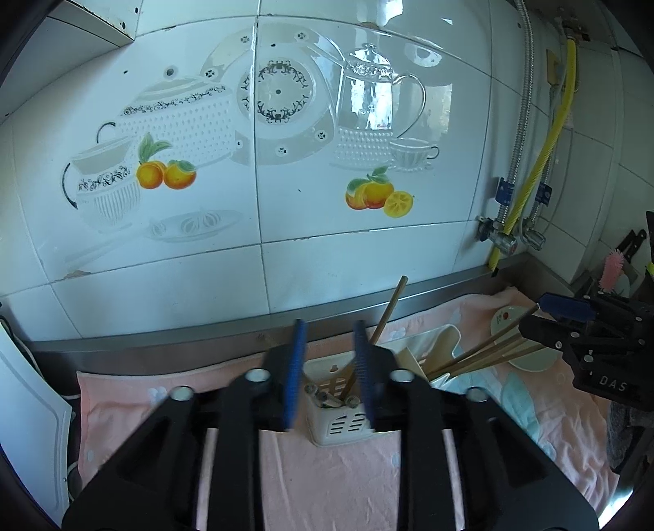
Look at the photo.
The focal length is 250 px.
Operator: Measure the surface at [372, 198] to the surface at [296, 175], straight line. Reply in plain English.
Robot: The distance is about 9.8 cm.
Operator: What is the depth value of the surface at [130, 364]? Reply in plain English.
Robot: 26.5 cm or so.
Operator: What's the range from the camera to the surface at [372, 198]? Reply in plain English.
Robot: I'd estimate 29.4 cm.
